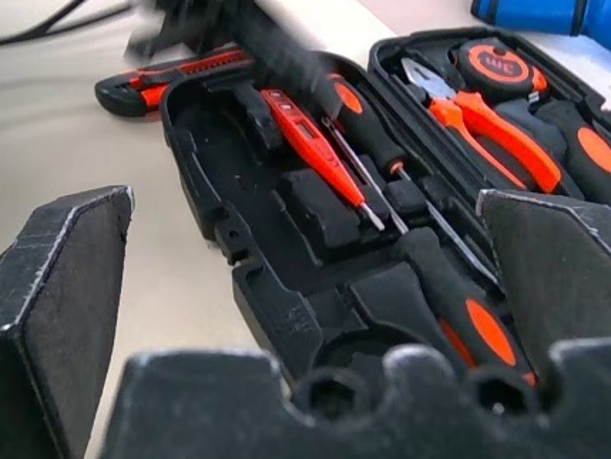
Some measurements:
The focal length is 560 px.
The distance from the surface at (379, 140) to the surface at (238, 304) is 12.9 centimetres.
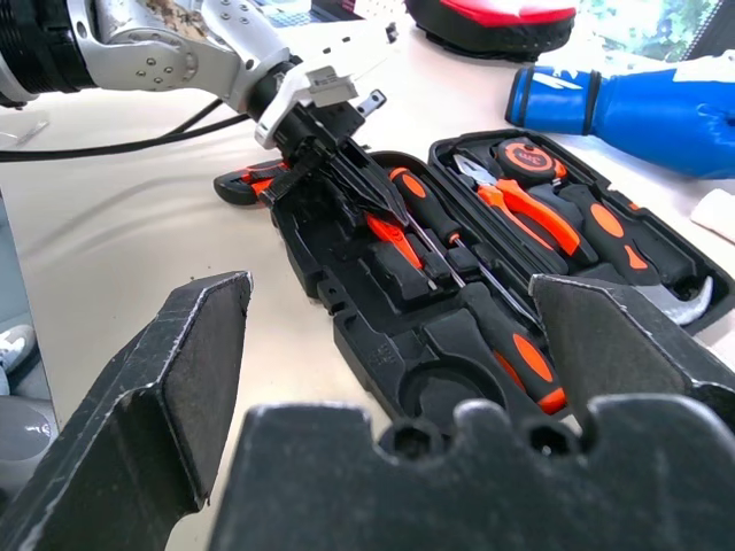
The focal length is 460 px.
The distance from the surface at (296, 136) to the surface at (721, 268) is 31.1 centimetres.
